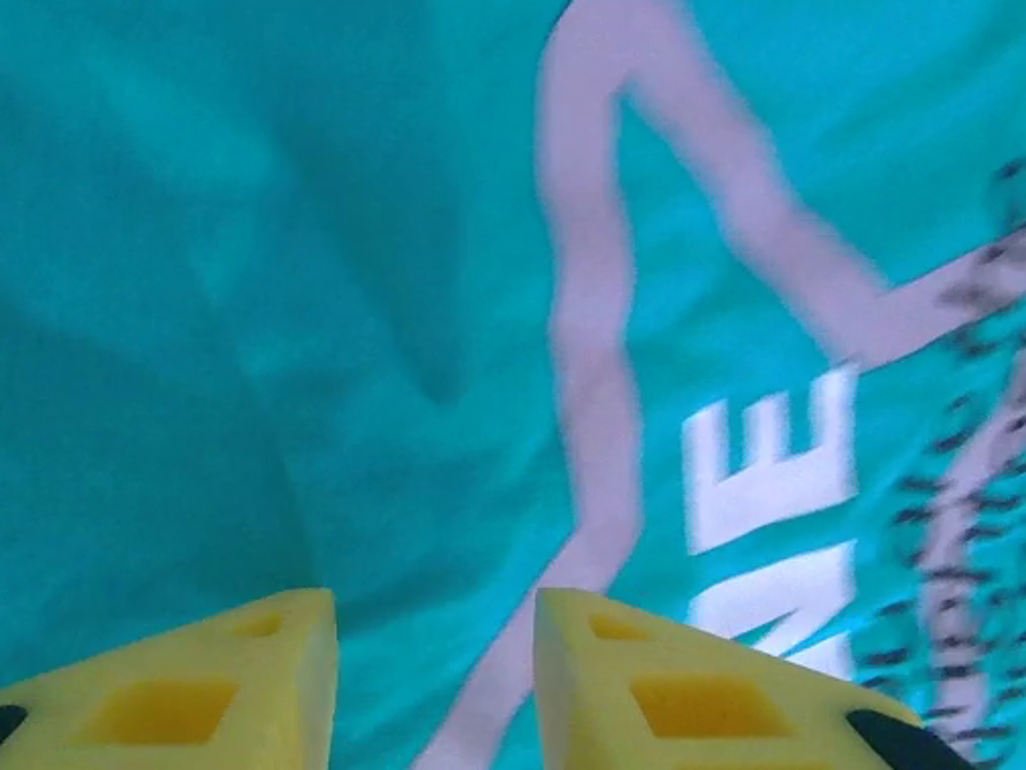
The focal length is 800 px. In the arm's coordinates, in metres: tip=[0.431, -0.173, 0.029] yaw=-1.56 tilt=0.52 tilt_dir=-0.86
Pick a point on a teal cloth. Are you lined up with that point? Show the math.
Teal cloth: at (163, 252)
Spot straight below the gripper: (409, 604)
Offset right in the picture ≈ -0.029 m
Offset up in the picture ≈ 0.044 m
Picture right, in the arm's axes = (cos(yaw), sin(yaw)) = (cos(-1.56), sin(-1.56)) = (0.011, -1.000)
Picture up, in the arm's axes = (-sin(yaw), cos(yaw)) = (1.000, 0.011)
Move = offset right * picture right + offset up * picture up = -0.029 * (0.011, -1.000) + 0.044 * (1.000, 0.011) = (0.044, 0.029) m
Goal = tip + move = (0.431, -0.173) + (0.044, 0.029) = (0.475, -0.144) m
Distance to move = sqrt(0.044^2 + 0.029^2) = 0.053 m
Lined up (within 0.02 m)? 0.053 >= 0.02, so no
